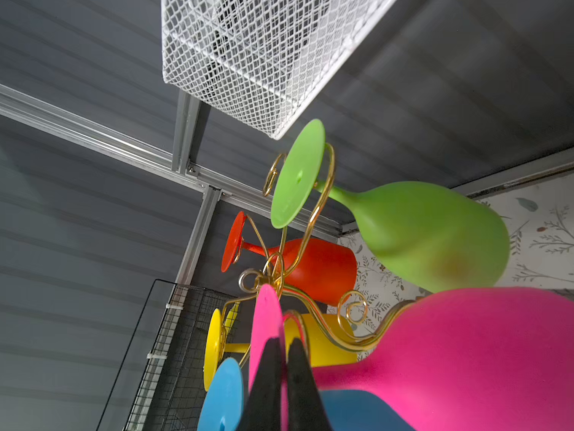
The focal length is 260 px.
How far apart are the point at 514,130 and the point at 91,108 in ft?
2.35

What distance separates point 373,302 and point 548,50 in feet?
1.46

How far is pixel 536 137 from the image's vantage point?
34.1cm

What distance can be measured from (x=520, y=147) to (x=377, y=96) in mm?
222

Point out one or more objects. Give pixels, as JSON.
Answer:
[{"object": "wine glass rack", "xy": [276, 268]}, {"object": "pink wine glass", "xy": [487, 359]}]

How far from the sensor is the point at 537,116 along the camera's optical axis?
31.3 cm

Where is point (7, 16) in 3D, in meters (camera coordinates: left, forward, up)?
(0.389, 0.342, 0.259)

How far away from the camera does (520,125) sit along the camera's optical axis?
32.8cm

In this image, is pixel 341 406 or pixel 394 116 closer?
pixel 341 406

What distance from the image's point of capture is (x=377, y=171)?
48.9 cm

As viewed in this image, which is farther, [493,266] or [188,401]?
[188,401]

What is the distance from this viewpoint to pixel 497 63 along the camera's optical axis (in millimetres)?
265

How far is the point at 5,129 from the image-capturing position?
50.7cm

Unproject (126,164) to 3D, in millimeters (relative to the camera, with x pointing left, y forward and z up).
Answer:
(373, 587, 112)

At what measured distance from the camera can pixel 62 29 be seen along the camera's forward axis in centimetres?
34.2

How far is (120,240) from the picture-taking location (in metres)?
0.55

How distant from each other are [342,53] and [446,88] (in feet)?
0.75

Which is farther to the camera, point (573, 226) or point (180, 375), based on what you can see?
point (180, 375)
